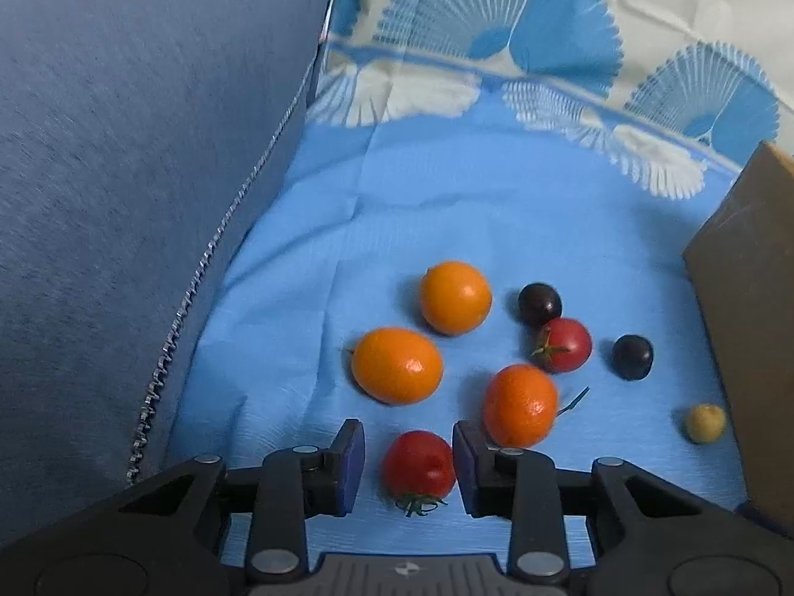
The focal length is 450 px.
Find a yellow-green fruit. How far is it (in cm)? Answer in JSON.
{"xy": [705, 423], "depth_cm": 22.7}
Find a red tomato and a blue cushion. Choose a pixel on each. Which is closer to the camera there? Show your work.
Red tomato: pixel (420, 464), depth ≈ 17.5 cm
Blue cushion: pixel (91, 190), depth ≈ 10.4 cm
Depths: 10.4 < 17.5
Closer: blue cushion
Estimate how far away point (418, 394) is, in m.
0.20
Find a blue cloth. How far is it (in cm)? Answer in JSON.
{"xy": [483, 208], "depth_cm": 31.5}
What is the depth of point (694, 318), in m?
0.31
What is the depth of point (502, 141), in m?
0.38
